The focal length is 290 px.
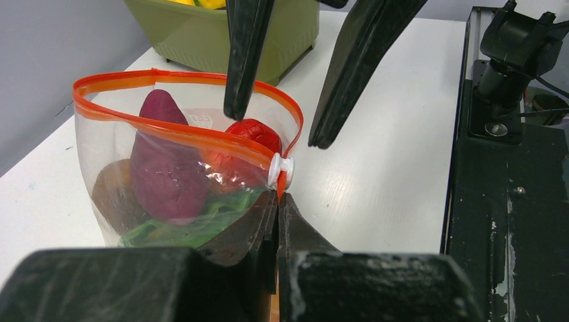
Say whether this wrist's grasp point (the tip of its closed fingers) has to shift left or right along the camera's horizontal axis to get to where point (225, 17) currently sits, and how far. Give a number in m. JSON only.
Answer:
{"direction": "left", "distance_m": 0.086}

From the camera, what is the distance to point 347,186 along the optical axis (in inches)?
16.27

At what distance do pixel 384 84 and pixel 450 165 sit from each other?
0.644ft

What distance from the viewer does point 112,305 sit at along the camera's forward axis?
30 millimetres

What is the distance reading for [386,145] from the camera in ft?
1.475

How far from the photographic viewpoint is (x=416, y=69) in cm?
55.4

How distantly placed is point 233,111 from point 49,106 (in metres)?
0.668

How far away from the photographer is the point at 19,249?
16.16 inches

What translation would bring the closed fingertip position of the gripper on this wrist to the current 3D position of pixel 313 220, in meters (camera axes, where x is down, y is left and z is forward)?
(0.058, -0.037, 0.238)

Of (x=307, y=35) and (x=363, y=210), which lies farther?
(x=307, y=35)

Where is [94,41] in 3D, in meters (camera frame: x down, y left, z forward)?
(-0.271, 0.426, 0.634)

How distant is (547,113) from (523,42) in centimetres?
14.0

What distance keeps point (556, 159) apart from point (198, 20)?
56.4 cm

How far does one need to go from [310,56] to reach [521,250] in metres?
0.485

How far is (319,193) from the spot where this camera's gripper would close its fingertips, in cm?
26.7

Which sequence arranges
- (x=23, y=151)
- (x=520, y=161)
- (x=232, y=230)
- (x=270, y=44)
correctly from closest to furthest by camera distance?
1. (x=232, y=230)
2. (x=520, y=161)
3. (x=270, y=44)
4. (x=23, y=151)

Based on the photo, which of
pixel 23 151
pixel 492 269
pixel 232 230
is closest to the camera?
pixel 232 230

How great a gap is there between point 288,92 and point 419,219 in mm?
320

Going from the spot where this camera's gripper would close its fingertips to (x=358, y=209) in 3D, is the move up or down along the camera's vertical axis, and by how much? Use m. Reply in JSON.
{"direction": "down", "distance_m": 0.044}

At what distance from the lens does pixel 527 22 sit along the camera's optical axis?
0.362m

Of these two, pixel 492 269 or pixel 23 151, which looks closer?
pixel 492 269

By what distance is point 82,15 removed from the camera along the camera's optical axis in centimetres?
59.7

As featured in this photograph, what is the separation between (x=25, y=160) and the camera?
20.50 inches

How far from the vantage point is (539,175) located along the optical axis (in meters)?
0.385

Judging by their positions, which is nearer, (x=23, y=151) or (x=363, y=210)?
(x=363, y=210)

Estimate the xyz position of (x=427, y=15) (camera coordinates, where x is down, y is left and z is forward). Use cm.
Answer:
(-35.7, -33.4, 69.3)

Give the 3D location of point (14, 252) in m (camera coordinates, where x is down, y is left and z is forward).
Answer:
(0.125, 0.389, 0.409)
